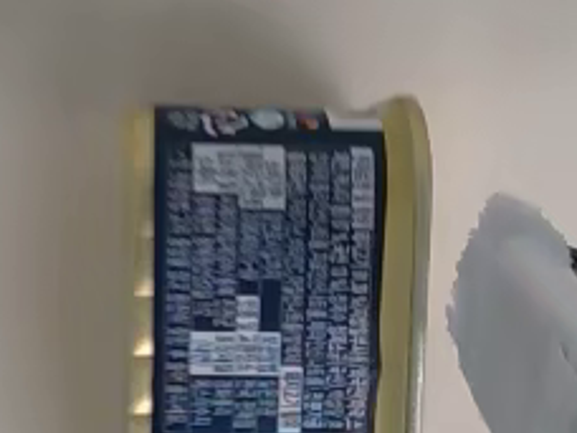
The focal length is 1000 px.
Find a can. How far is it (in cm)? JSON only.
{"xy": [279, 219], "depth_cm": 15.8}
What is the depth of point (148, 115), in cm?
15.9
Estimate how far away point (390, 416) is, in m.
0.16
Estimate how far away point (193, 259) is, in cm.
15.7
